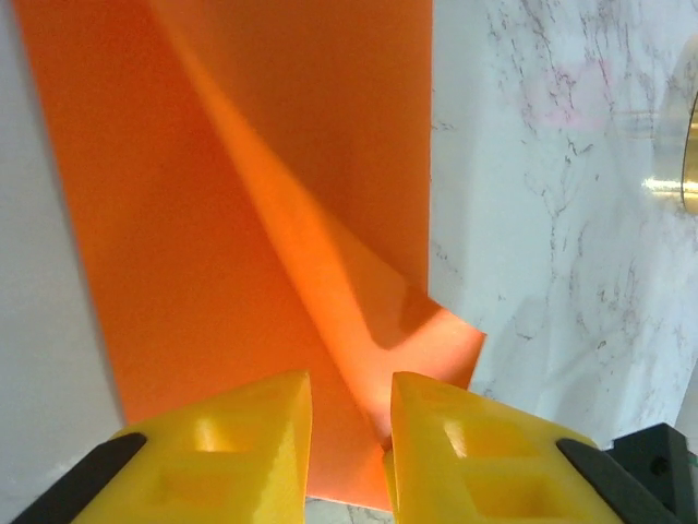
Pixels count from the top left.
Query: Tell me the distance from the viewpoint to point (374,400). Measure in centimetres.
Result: The depth is 14.2 centimetres.
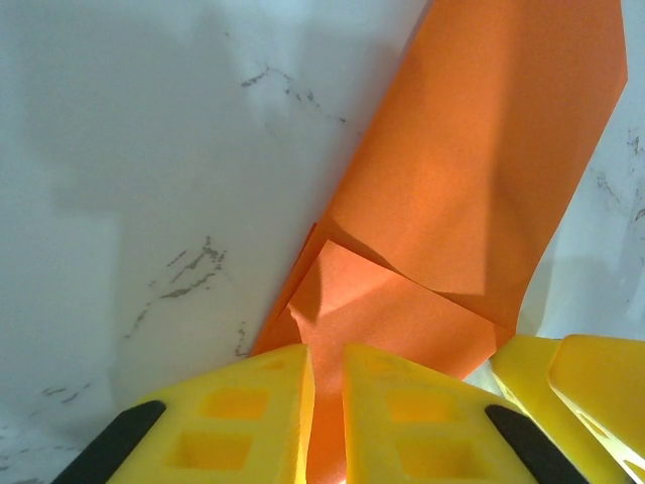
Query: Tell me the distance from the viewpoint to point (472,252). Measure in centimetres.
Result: The depth is 11.7 centimetres.
